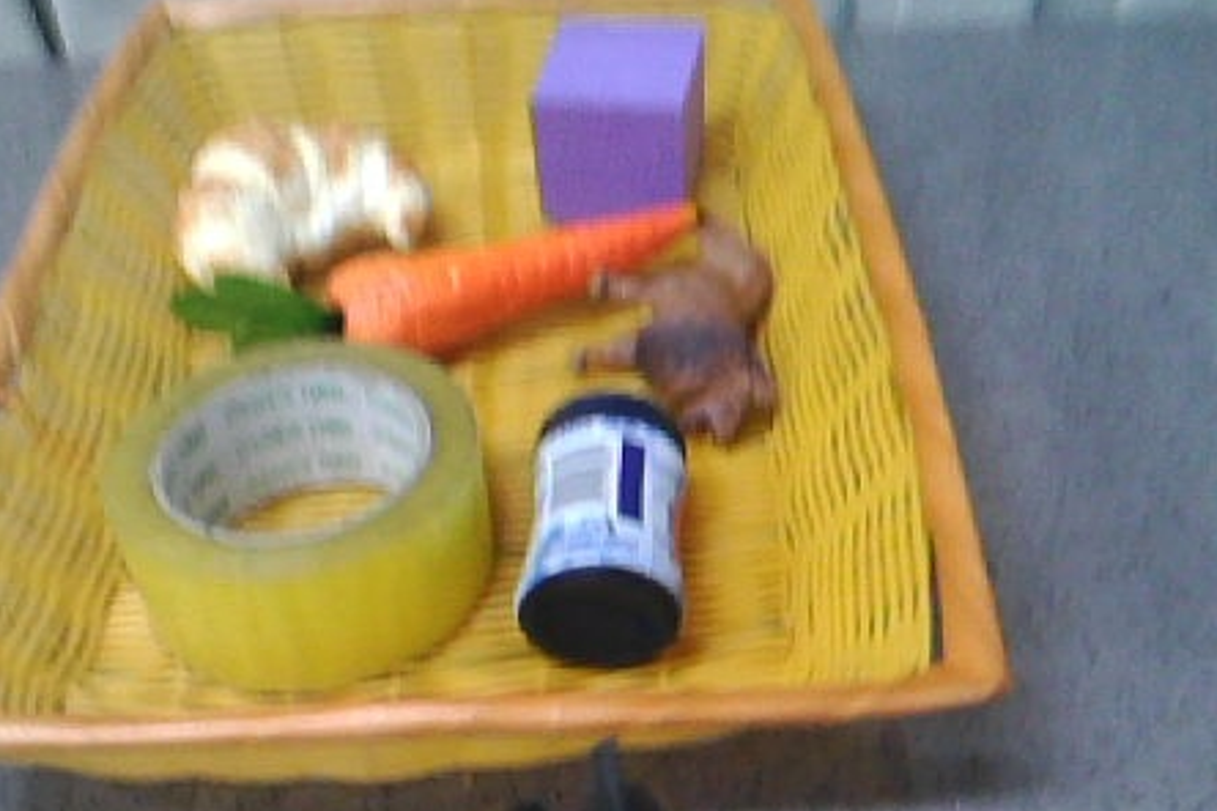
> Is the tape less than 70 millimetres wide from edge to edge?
no
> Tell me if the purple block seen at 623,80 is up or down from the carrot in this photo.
up
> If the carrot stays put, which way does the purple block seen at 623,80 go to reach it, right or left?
left
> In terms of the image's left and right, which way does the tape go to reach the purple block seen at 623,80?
right
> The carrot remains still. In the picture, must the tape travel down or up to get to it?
up
